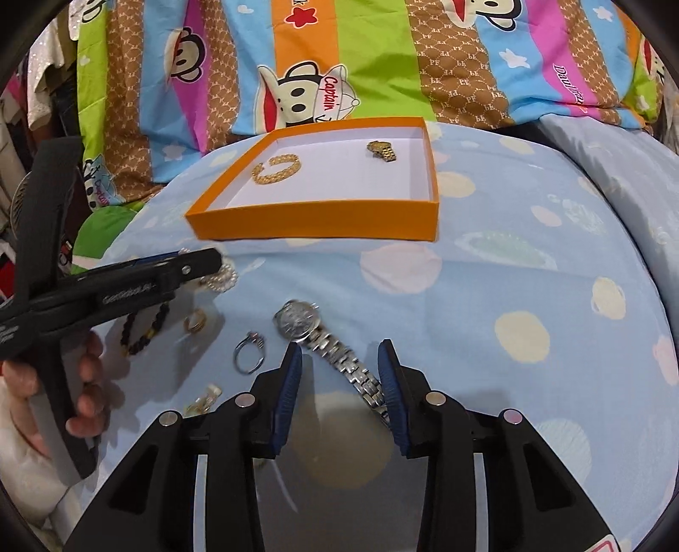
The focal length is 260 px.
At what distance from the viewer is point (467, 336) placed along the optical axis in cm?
12.2

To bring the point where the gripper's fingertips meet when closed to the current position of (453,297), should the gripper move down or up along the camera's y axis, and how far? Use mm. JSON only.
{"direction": "up", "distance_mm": 30}

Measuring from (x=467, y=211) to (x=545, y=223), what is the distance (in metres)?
0.070

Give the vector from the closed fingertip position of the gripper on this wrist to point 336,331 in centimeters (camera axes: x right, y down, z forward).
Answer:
(-0.3, -1.2, 1.0)

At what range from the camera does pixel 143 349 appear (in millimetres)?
157

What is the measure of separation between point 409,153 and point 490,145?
11.8 centimetres

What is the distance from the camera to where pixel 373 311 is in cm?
14.3

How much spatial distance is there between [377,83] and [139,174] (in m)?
0.588

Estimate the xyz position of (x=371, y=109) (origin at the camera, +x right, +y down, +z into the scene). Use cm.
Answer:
(5.7, -32.2, 40.3)

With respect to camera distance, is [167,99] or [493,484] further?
[167,99]

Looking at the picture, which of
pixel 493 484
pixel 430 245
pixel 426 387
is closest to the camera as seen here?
pixel 493 484

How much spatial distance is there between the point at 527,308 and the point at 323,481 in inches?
5.47

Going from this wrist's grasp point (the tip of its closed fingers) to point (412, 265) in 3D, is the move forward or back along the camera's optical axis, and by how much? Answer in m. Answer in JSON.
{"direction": "forward", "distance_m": 0.029}

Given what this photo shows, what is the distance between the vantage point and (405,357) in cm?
12.3

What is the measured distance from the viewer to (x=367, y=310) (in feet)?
0.473

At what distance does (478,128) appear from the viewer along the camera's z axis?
1.123 feet

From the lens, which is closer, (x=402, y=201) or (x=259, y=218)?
(x=402, y=201)

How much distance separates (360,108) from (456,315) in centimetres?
44.1

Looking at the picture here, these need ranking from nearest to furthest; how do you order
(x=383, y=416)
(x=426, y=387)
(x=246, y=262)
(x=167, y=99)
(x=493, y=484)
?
(x=493, y=484) < (x=426, y=387) < (x=383, y=416) < (x=246, y=262) < (x=167, y=99)

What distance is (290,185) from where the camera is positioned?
25.6 cm

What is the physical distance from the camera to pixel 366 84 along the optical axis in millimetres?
387

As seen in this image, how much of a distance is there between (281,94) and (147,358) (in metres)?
0.489

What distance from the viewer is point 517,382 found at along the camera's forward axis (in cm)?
10.0

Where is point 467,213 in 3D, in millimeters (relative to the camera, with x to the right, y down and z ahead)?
(98, -56, 181)

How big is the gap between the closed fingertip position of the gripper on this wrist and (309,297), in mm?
45

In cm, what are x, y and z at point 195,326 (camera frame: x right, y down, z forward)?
(-9.9, 2.8, 16.0)

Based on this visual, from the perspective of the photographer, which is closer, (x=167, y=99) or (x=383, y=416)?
(x=383, y=416)
